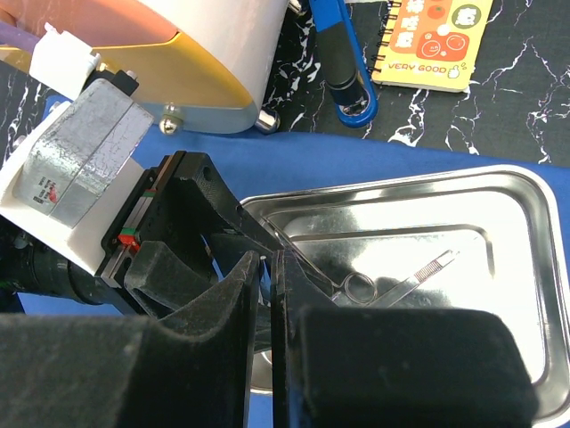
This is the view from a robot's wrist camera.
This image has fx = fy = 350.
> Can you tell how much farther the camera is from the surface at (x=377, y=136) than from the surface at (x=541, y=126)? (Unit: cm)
by 5.2 centimeters
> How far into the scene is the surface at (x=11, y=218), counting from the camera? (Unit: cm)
I'd estimate 13.2 centimeters.
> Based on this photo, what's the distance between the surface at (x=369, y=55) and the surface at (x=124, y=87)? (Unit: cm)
About 26.1 centimeters.
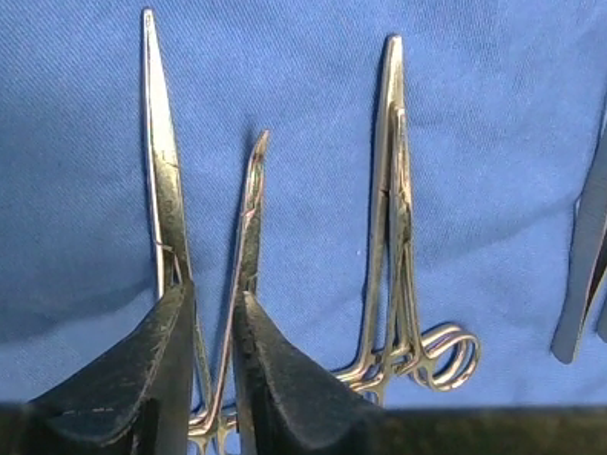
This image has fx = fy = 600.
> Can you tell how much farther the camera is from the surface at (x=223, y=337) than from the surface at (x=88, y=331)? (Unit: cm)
by 2.4 centimeters
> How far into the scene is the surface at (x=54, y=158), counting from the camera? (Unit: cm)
I'd estimate 12.4 centimeters.
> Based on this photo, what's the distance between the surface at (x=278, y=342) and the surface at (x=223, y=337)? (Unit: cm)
About 7.5 centimeters.
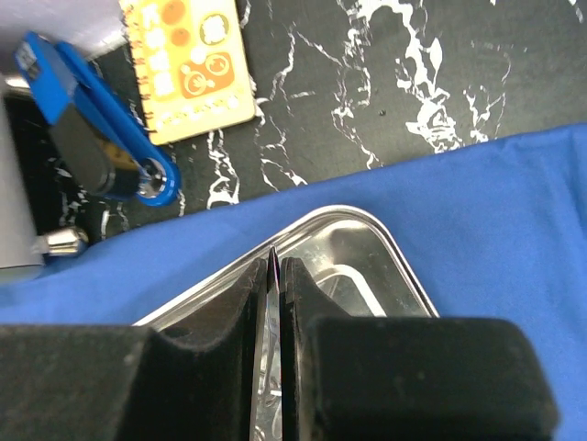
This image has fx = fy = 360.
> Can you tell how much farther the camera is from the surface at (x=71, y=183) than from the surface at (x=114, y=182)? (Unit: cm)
by 8.0 centimeters
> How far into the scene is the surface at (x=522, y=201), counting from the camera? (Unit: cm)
I'd estimate 18.9 centimeters.
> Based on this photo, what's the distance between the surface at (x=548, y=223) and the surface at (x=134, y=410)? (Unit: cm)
About 21.4 centimeters.
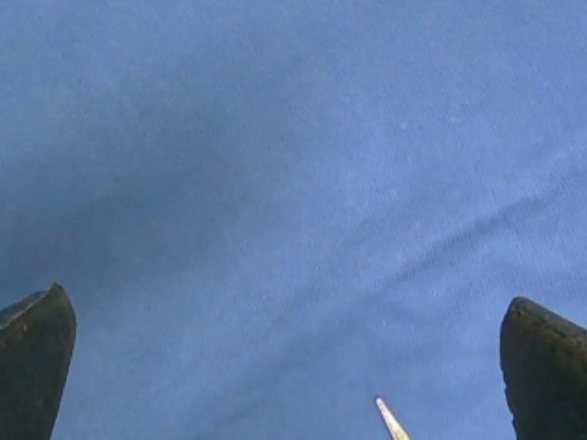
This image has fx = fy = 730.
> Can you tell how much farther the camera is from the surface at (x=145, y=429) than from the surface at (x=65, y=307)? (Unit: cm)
by 10.5 centimeters
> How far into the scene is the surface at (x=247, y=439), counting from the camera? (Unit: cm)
I'd estimate 25.8 centimeters.
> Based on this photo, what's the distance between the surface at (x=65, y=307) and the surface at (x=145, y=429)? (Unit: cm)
About 11.9 centimeters.
